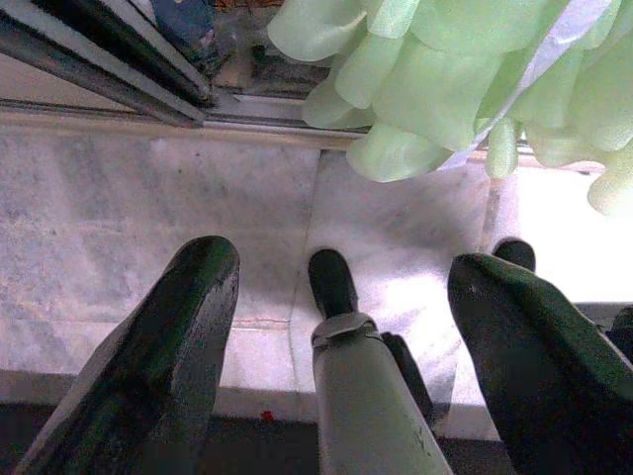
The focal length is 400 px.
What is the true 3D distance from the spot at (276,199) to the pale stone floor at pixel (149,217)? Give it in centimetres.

Roughly 21.0 cm.

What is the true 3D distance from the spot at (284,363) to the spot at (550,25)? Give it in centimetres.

Roughly 61.6 cm.

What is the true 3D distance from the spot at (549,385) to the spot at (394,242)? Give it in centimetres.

Roughly 60.0 cm.

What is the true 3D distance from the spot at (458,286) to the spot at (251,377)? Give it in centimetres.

Roughly 64.6 cm.

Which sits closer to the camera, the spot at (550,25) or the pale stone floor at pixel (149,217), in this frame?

the spot at (550,25)

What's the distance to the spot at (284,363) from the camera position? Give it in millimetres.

Approximately 682 mm.

